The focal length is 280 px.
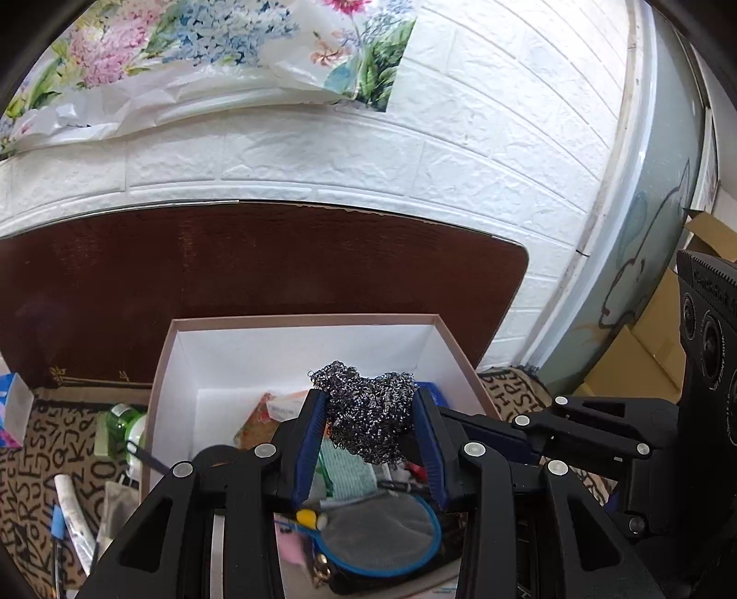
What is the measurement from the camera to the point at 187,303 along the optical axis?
0.755 feet

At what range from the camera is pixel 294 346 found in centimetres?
27.9

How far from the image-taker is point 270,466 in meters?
0.070

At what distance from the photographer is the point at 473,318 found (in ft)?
1.181

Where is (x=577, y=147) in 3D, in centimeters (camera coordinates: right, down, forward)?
(31.1, -25.5, 27.4)

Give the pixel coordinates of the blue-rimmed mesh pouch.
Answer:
[382, 539]

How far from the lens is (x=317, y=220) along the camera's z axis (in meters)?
0.225

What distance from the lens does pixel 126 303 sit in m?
0.204

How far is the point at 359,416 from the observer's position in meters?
0.111

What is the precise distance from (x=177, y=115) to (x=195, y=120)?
0.101 feet

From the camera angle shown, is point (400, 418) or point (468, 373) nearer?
point (400, 418)

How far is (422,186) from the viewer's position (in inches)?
10.52

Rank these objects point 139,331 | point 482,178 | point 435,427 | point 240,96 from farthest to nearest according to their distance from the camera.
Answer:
1. point 482,178
2. point 139,331
3. point 240,96
4. point 435,427

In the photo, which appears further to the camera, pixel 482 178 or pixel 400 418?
pixel 482 178

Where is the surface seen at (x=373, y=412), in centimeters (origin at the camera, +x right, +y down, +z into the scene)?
(0.2, 3.8, 11.2)

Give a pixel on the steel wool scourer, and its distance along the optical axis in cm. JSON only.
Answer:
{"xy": [368, 409], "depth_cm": 11.3}

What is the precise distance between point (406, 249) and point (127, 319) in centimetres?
29.7

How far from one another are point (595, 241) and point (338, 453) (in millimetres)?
548

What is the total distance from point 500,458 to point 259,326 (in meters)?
0.237

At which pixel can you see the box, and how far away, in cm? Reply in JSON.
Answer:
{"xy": [300, 318], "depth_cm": 26.2}
